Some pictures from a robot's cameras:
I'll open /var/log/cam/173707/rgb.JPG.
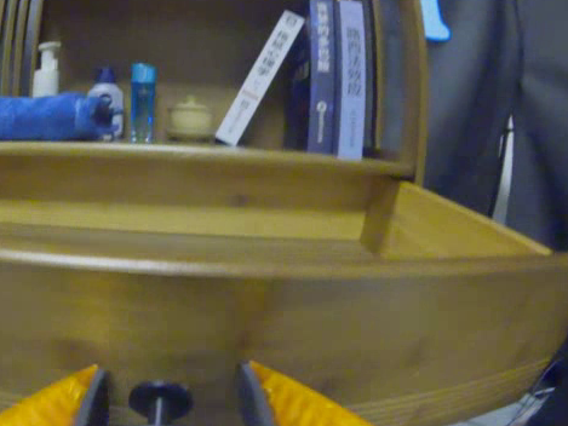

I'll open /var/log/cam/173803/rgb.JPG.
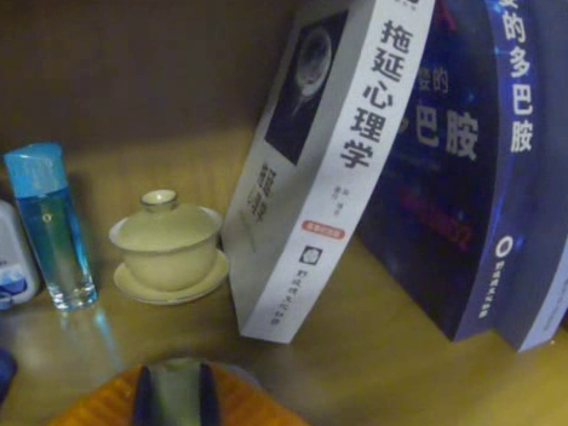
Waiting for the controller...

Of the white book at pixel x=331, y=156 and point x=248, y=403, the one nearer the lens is point x=248, y=403.
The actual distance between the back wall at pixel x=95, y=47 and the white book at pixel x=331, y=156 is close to 22.7 centimeters.
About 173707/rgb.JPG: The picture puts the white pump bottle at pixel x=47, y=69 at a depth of 51.2 centimeters.
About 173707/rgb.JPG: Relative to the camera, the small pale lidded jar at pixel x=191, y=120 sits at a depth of 58.9 centimeters.
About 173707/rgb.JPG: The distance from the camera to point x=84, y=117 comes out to 38.0 centimeters.
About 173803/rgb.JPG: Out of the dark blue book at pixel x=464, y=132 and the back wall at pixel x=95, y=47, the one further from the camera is the back wall.
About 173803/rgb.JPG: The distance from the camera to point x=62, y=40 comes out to 25.8 centimeters.
